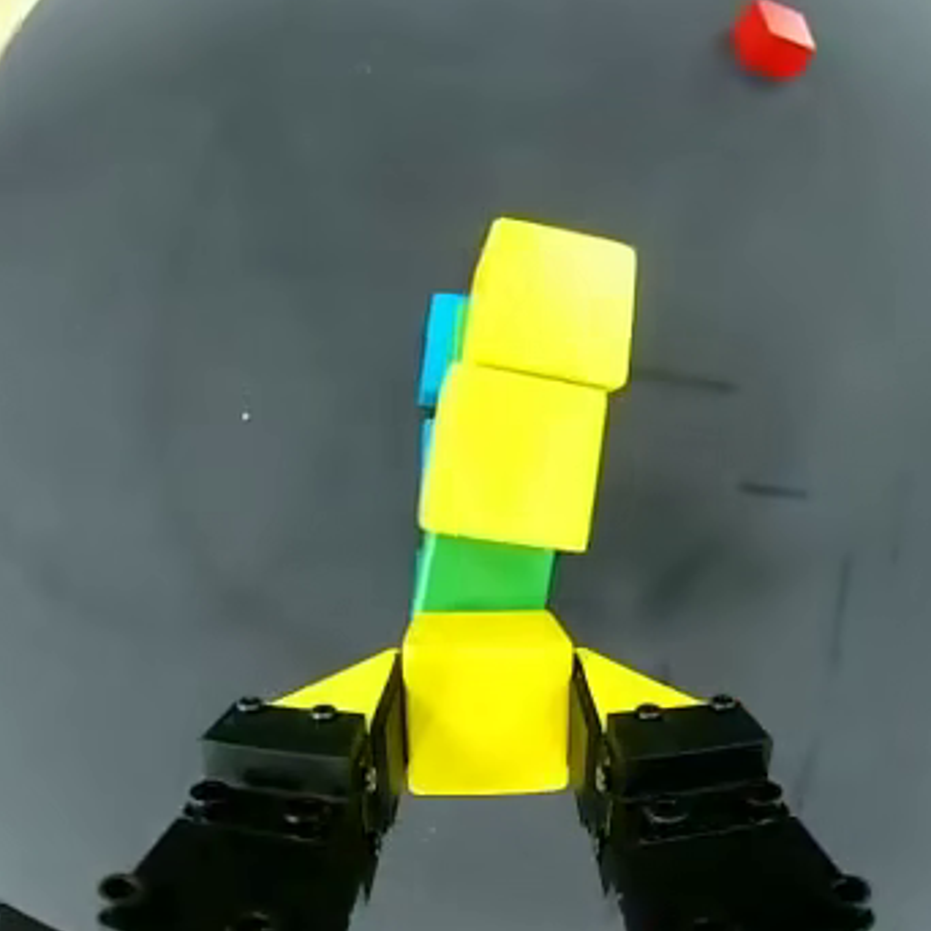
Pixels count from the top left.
[request] Suppose someone pokes the red cube at (771, 34) so it slides right in the picture; does it go toward the centre or away from the centre of the frame?
[A] away from the centre [B] toward the centre
[reply] [A] away from the centre
[request] With the camera looking straight north, which compass direction, west or east, leads from the red cube at (771, 34) toward the end yellow cube at (518, 439)?
[A] west [B] east
[reply] [A] west
